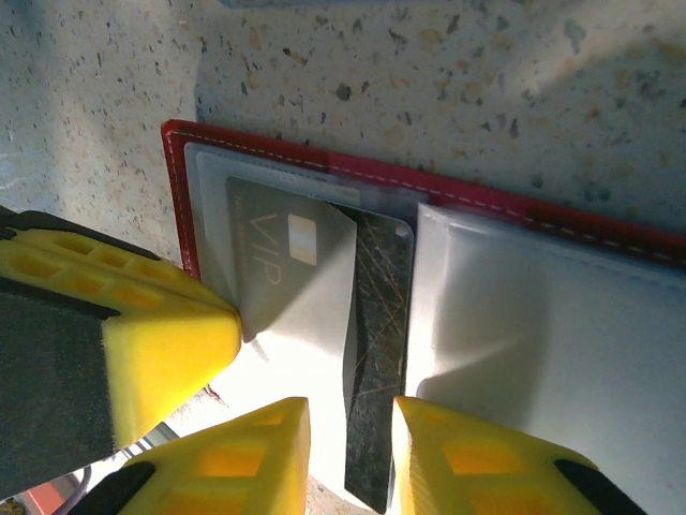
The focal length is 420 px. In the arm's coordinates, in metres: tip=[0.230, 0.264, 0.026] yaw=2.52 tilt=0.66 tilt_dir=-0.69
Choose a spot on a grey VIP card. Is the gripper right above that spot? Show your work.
Grey VIP card: at (281, 258)
Spot straight below the gripper: (377, 391)
Gap right in the image ≈ -0.028 m
Gap up in the image ≈ 0.028 m
Image right, in the arm's axes = (cos(yaw), sin(yaw)) = (cos(2.52), sin(2.52)) = (-0.813, 0.582)
Image up, in the arm's axes = (-sin(yaw), cos(yaw)) = (-0.582, -0.813)
Move = gap right × image right + gap up × image up = -0.028 × (-0.813, 0.582) + 0.028 × (-0.582, -0.813) = (0.006, -0.039) m
New position = tip + move = (0.230, 0.264) + (0.006, -0.039) = (0.236, 0.225) m
Distance to move = √(0.006² + (-0.039)²) = 0.039 m
Lined up (within 0.02 m)? 0.039 ≥ 0.02, so no
